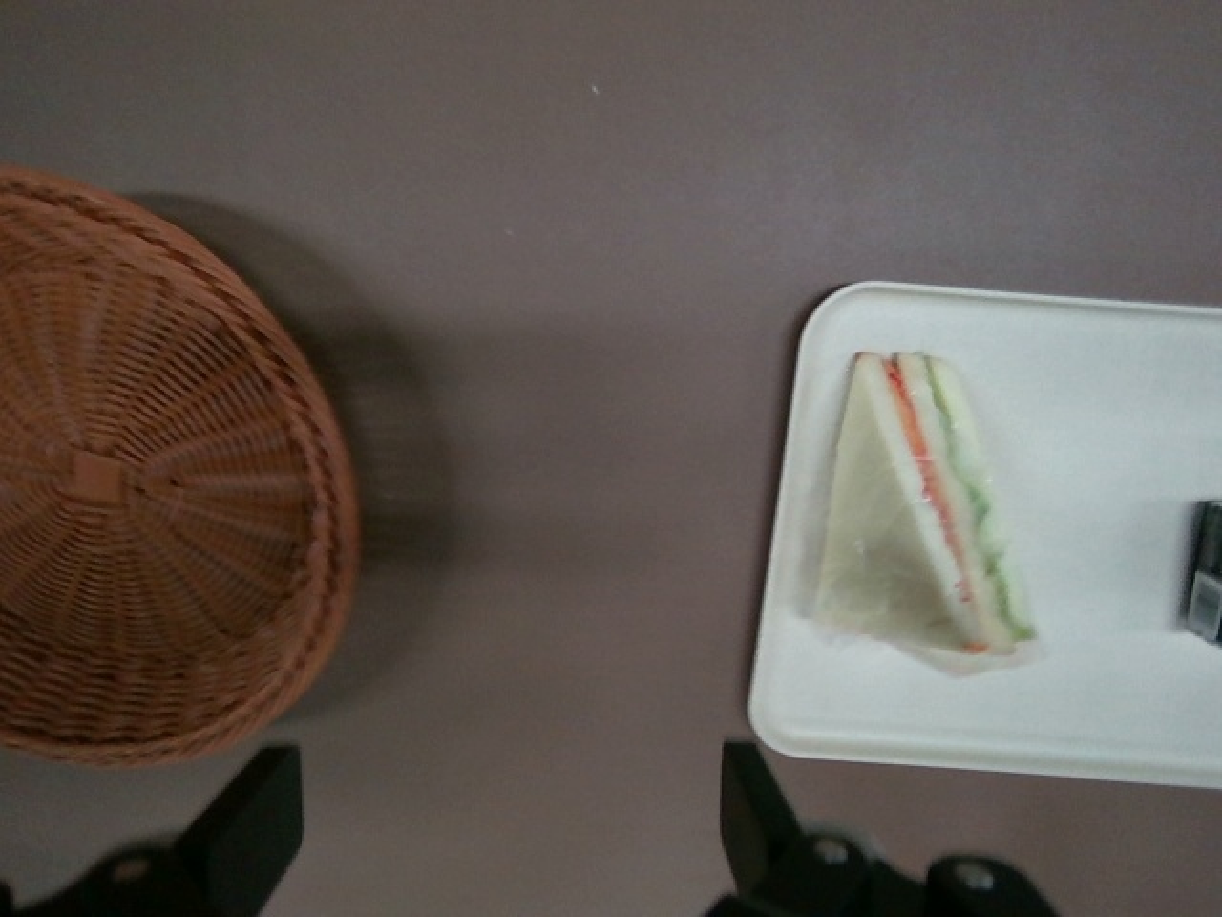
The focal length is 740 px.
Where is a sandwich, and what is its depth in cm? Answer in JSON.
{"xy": [927, 505], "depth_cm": 34.4}
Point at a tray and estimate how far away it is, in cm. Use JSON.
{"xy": [1125, 715], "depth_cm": 42.0}
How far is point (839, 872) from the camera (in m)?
0.10
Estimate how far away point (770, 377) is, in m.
0.38
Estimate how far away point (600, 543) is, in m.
0.41
